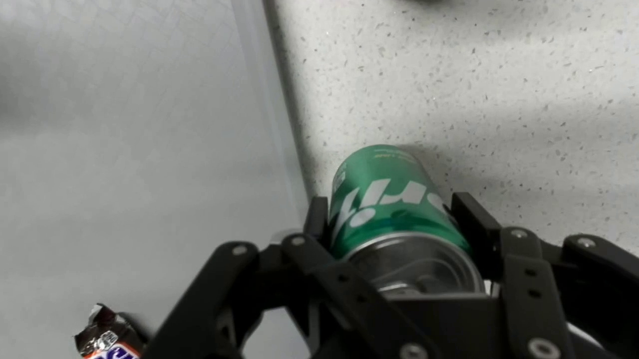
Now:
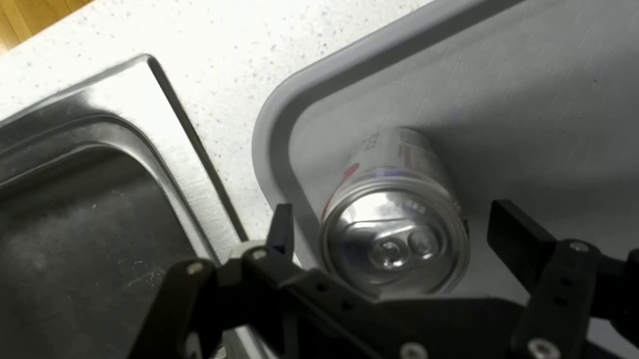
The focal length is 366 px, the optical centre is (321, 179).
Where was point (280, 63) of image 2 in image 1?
out of view
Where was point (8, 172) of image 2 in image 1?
out of view
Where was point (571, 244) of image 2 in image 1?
on the gripper
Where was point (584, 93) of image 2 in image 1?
out of view
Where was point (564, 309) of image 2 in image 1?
on the gripper
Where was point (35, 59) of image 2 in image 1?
out of view
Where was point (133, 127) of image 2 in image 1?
out of view
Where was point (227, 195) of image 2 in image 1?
out of view
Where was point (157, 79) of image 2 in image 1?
out of view
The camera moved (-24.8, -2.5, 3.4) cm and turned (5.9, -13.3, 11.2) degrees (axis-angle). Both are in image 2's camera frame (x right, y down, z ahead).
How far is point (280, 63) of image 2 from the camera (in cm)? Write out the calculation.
Same point in image 1: out of view, so can't triangulate
Depth by eye ≈ 22.3 cm
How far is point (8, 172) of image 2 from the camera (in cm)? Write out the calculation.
Same point in image 1: out of view, so can't triangulate
Depth by eye ≈ 28.7 cm
